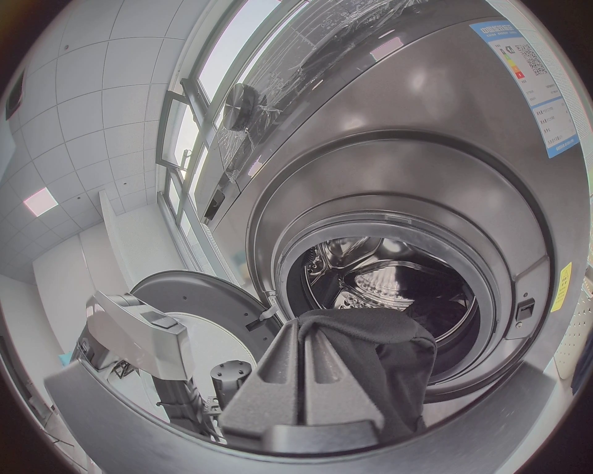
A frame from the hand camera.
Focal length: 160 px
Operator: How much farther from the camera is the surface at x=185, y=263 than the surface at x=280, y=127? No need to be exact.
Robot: Around 109 inches.
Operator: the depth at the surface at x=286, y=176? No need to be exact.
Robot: Around 7 inches.
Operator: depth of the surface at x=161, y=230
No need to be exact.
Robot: Around 106 inches.
